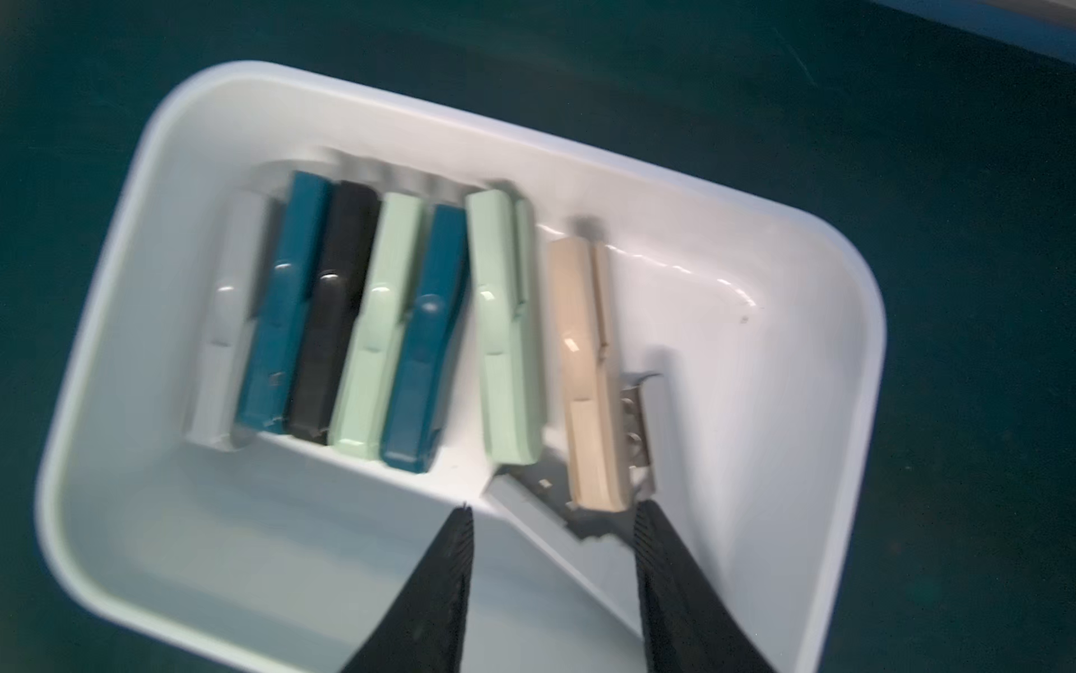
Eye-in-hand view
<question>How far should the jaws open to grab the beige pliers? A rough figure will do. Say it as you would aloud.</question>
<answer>Thirty-three millimetres.</answer>
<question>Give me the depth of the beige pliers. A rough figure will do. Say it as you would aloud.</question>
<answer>Two hundred five millimetres.</answer>
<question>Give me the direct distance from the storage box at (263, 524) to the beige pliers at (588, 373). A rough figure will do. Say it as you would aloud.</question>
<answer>Two hundred seven millimetres.</answer>
